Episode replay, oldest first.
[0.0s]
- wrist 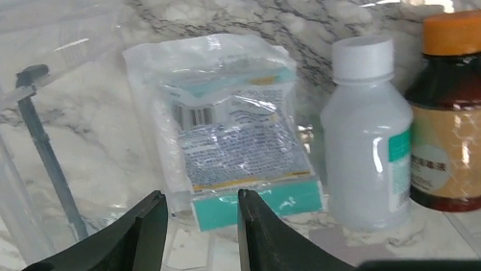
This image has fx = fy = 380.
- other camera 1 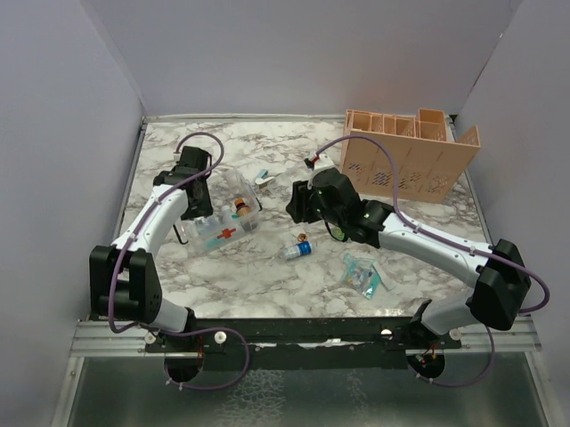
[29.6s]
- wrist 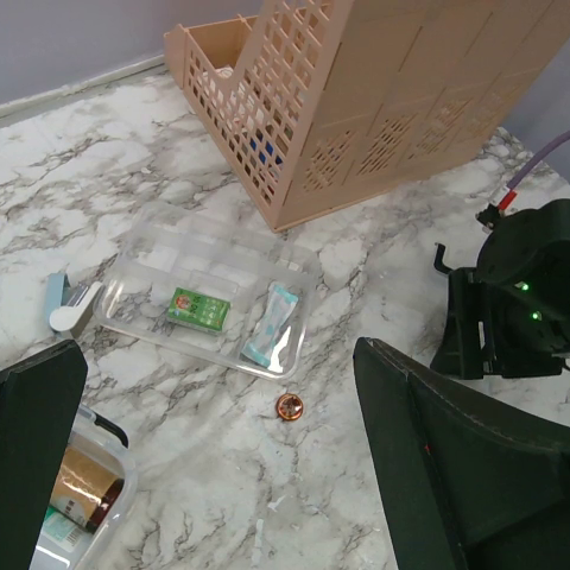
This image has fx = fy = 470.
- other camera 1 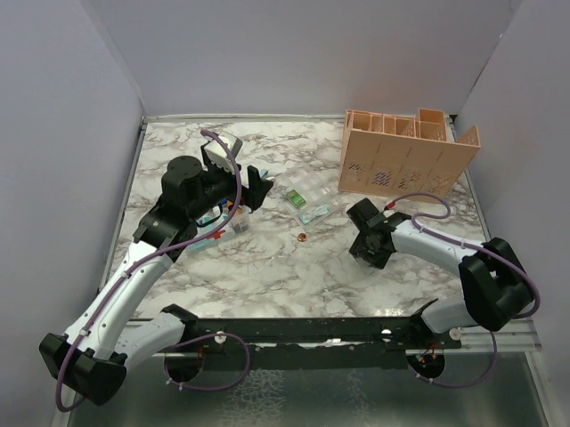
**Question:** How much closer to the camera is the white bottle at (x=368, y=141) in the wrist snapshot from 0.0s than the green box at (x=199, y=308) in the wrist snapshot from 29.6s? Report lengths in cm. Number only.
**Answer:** 27.6

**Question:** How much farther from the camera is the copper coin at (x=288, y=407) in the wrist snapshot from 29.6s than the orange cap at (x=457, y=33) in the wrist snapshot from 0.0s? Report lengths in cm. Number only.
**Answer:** 27.9

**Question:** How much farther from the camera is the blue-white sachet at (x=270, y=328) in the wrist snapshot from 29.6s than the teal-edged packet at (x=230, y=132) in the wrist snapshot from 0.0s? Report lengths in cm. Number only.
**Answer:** 28.0

